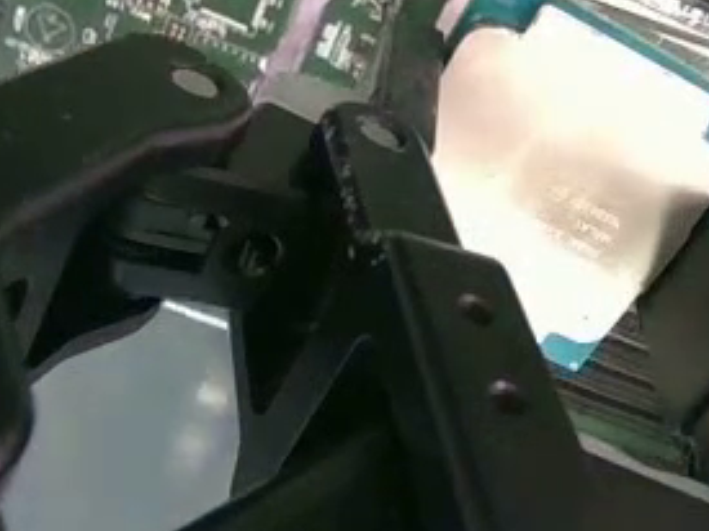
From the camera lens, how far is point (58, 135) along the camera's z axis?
3.58 inches

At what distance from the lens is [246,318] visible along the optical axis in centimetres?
11.1

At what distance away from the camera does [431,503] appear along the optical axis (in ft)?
0.235

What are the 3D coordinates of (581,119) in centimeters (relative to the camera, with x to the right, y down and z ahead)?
(3.0, -2.0, 13.3)

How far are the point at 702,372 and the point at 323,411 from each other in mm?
60

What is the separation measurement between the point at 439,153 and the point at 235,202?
42mm

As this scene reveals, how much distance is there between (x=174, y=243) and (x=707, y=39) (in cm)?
18.5

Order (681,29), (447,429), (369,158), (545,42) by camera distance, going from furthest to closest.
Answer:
(681,29) > (545,42) > (369,158) > (447,429)

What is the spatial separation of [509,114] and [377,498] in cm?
7.1

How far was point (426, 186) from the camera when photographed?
10.5cm

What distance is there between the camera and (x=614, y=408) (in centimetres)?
31.1

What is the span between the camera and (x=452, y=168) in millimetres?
139

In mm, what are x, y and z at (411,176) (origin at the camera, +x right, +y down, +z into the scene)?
(6, -9, 106)

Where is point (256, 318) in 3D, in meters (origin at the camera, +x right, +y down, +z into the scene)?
(-0.010, 0.005, 0.110)

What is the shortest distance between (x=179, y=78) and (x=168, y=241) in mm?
17

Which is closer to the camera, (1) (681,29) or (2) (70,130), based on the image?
(2) (70,130)

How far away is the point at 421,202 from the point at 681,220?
54 mm

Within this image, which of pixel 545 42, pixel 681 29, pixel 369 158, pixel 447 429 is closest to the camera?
pixel 447 429

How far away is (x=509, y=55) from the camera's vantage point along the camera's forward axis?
0.130 metres

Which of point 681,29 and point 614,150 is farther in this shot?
point 681,29

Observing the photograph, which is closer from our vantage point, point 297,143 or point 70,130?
point 70,130

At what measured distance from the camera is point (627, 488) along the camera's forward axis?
0.283 ft

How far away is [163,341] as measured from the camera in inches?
11.31
